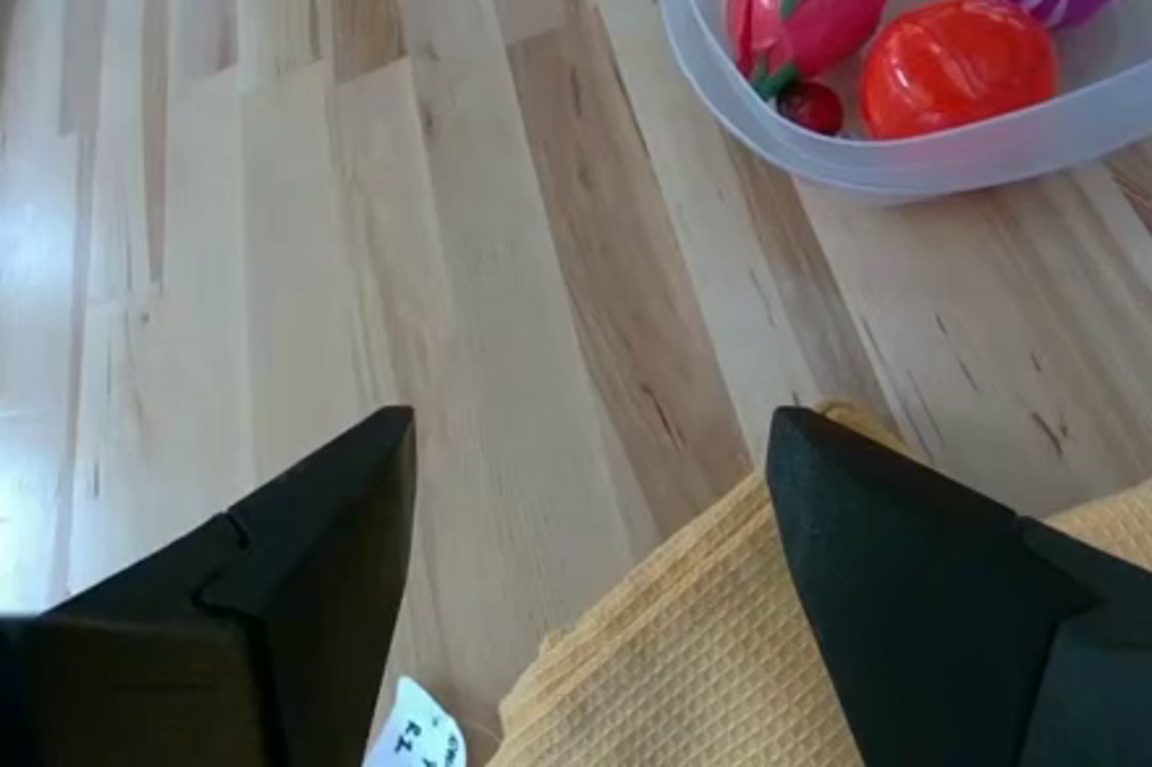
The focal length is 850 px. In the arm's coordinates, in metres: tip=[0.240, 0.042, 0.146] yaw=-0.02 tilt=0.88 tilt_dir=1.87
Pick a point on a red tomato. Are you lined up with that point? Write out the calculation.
Red tomato: at (959, 64)
Where the gripper would land, going straight down: (748, 588)
Offset right in the image ≈ 0.079 m
Offset up in the image ≈ 0.146 m
Image right, in the arm's axes = (cos(yaw), sin(yaw)) = (cos(-0.02), sin(-0.02)) = (1.000, -0.020)
Image up, in the arm's axes = (-sin(yaw), cos(yaw)) = (0.020, 1.000)
Move = offset right × image right + offset up × image up = 0.079 × (1.000, -0.020) + 0.146 × (0.020, 1.000) = (0.082, 0.144) m
Target = tip + move = (0.240, 0.042) + (0.082, 0.144) = (0.322, 0.186) m
Distance to move = √(0.082² + 0.144²) = 0.166 m
Lined up (within 0.02 m)? 0.166 ≥ 0.02, so no
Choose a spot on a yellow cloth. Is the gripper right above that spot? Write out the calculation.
Yellow cloth: at (679, 679)
Where the gripper would land, going straight down: (748, 588)
Offset right in the image ≈ -0.021 m
Offset up in the image ≈ -0.019 m
Image right, in the arm's axes = (cos(yaw), sin(yaw)) = (cos(-0.02), sin(-0.02)) = (1.000, -0.020)
Image up, in the arm's axes = (-sin(yaw), cos(yaw)) = (0.020, 1.000)
Move = offset right × image right + offset up × image up = -0.021 × (1.000, -0.020) + (-0.019) × (0.020, 1.000) = (-0.021, -0.019) m
Target = tip + move = (0.240, 0.042) + (-0.021, -0.019) = (0.219, 0.023) m
Distance to move = √((-0.021)² + (-0.019)²) = 0.028 m
Lined up (within 0.02 m)? 0.028 ≥ 0.02, so no
